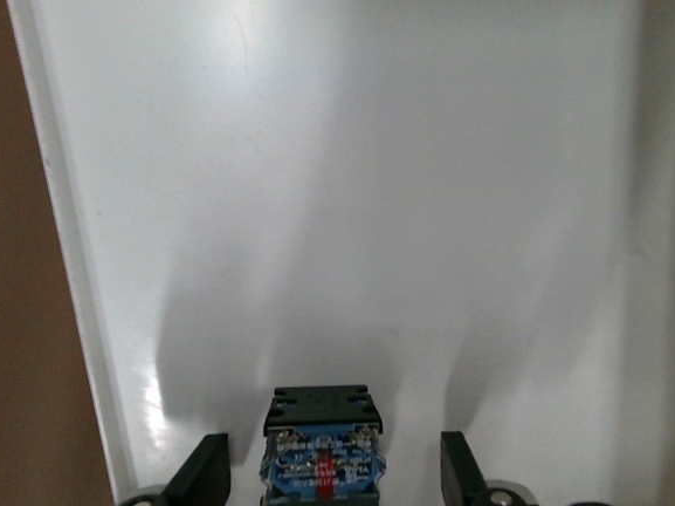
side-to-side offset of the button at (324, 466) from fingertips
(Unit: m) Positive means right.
-0.001
